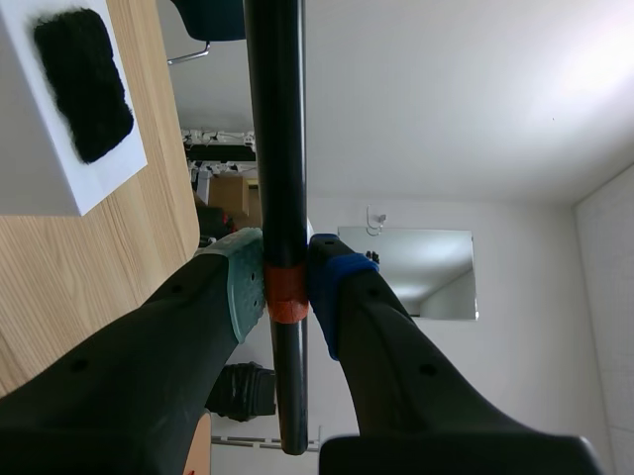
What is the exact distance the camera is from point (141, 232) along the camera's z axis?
1.738 ft

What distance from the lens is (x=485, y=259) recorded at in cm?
271.8

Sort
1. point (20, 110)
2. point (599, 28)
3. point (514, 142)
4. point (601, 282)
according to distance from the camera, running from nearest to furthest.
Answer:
point (20, 110)
point (599, 28)
point (514, 142)
point (601, 282)

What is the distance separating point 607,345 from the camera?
7.994 ft

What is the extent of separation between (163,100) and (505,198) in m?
2.62

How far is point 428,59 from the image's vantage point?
150.9cm

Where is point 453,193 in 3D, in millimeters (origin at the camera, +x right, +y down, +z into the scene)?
(903, -291, 2698)

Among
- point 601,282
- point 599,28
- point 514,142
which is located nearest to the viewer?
point 599,28

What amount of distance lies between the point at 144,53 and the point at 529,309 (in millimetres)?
2801

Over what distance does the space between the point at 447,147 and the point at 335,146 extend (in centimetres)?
61.9

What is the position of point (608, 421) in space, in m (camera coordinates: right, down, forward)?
(1.833, 1.197, 2.457)

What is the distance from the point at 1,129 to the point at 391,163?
7.235 feet

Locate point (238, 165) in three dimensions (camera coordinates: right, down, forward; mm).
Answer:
(-466, -380, 2119)

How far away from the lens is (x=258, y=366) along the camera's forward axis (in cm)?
237.7

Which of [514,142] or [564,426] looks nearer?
[514,142]

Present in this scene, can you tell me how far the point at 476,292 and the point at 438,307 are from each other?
28.4cm

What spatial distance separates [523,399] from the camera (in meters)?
2.55

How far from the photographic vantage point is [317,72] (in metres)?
1.63

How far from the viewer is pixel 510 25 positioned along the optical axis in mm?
1316

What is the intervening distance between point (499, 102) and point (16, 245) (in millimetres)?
1851

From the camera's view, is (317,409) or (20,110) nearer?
(20,110)

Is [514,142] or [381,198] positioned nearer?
[514,142]

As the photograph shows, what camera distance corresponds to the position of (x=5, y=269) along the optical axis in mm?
319
